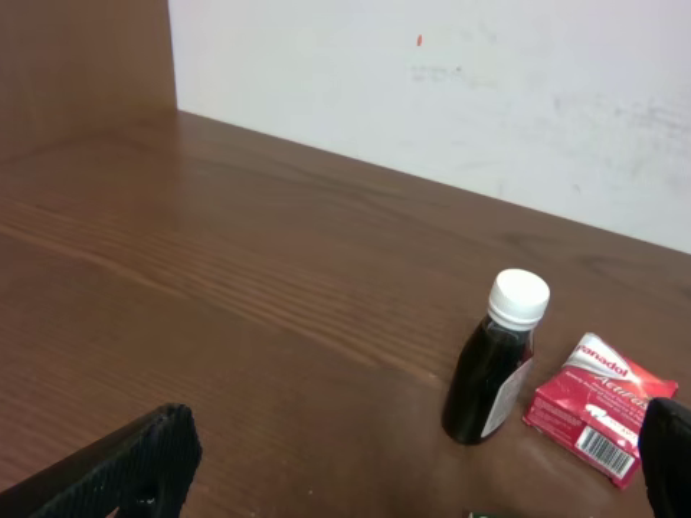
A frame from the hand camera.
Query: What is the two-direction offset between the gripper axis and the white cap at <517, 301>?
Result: Right: 2.2 inches, down: 2.0 inches
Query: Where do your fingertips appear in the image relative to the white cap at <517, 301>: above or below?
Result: Below
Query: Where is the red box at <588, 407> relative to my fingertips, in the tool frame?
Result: Right: 4.4 inches, down: 5.3 inches, forward: 5.8 inches
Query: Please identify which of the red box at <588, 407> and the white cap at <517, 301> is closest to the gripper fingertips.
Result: Nearer: the white cap
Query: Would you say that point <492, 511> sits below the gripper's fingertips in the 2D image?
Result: Yes
